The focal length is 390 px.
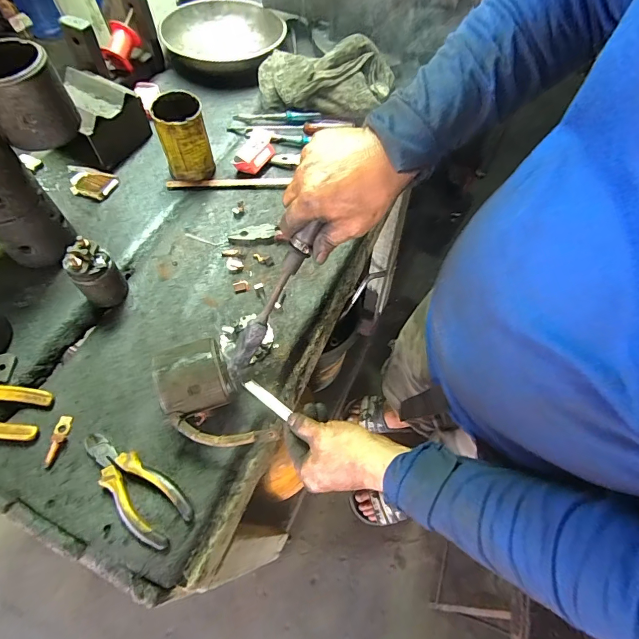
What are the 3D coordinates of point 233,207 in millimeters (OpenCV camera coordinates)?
(-138, -181, 627)

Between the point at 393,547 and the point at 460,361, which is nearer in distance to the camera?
the point at 460,361

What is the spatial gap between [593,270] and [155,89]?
0.800 m

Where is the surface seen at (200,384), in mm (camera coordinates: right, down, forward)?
(-132, 72, 431)

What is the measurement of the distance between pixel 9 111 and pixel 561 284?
1.819ft

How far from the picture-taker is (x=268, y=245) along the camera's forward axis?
60.5cm

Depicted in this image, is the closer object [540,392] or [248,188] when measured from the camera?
[540,392]

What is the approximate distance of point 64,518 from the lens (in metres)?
0.421

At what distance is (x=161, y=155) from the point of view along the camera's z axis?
690 millimetres

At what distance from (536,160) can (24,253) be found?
621 millimetres

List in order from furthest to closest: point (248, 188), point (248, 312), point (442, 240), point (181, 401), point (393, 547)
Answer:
point (442, 240) > point (393, 547) > point (248, 188) > point (248, 312) > point (181, 401)

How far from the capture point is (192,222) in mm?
616

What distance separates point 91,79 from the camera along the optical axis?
2.074 feet

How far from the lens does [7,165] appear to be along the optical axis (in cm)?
45.5

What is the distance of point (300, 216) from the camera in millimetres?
361

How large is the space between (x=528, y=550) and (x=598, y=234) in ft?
0.769

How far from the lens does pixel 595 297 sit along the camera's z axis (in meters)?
0.237

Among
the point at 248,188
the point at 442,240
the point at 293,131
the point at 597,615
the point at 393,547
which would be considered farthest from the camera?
the point at 442,240

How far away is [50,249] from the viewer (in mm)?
547

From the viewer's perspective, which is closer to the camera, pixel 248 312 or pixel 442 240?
pixel 248 312

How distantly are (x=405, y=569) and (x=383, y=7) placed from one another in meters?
1.324

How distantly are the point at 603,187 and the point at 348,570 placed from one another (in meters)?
1.166

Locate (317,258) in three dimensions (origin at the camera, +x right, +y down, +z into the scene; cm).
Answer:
(-0.2, -6.4, 40.7)
